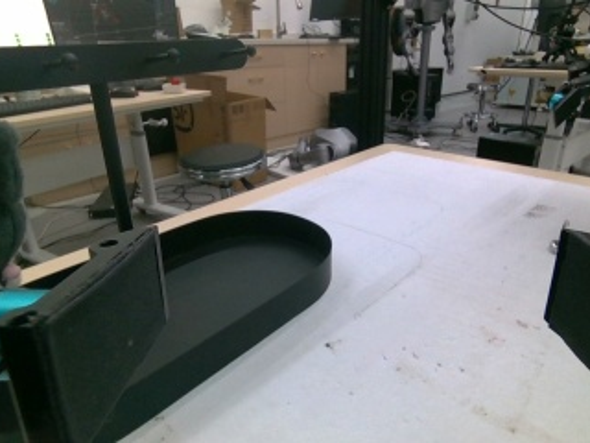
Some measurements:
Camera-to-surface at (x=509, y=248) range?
About 394mm from the camera.
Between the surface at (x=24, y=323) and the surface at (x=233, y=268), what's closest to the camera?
The nearer one is the surface at (x=24, y=323).
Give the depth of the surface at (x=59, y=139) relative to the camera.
It's about 1910mm away.
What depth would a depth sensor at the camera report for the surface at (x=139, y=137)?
Looks like 1900mm.
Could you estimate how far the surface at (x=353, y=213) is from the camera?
487mm or so.
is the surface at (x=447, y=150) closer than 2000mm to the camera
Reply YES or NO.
NO
